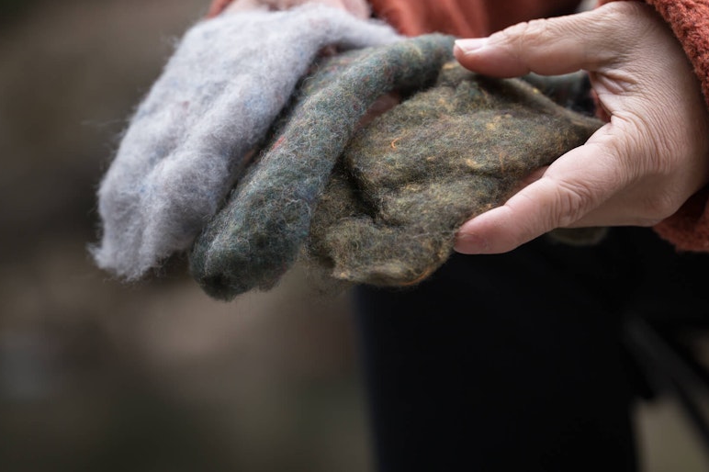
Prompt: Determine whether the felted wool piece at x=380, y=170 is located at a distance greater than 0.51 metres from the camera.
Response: No.

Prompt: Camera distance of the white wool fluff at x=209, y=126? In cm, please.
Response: The camera is 38.4 centimetres from the white wool fluff at x=209, y=126.

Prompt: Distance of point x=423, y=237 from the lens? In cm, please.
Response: It's roughly 35.2 centimetres from the lens.

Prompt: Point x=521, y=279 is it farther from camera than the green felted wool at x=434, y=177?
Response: Yes.

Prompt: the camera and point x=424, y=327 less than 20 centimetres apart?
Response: No.

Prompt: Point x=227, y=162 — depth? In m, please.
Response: Point x=227, y=162 sits about 0.386 metres away.

